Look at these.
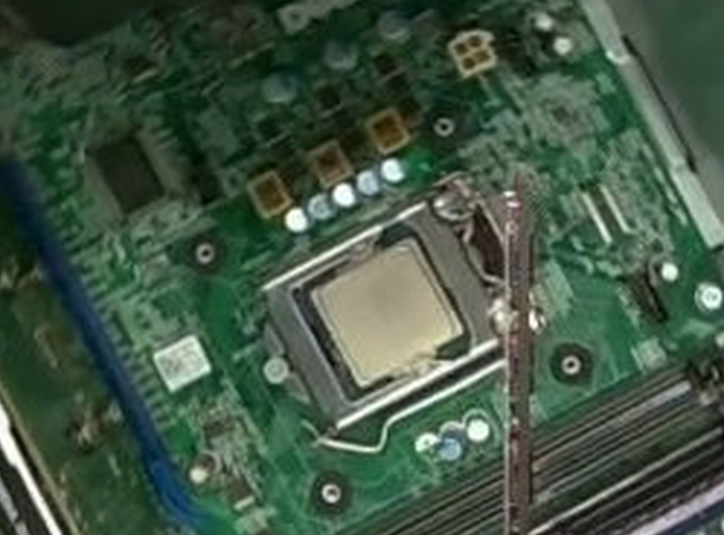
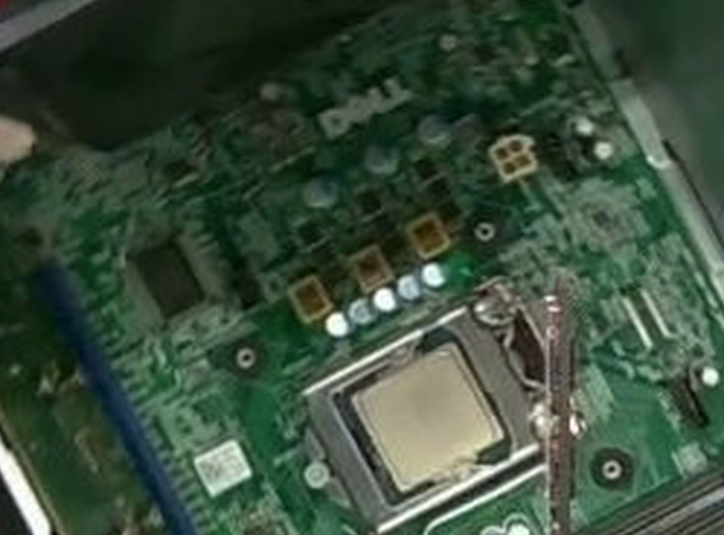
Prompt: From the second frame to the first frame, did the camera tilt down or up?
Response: down

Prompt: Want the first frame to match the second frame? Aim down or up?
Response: up

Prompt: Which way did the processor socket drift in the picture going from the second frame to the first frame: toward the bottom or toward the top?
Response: toward the top

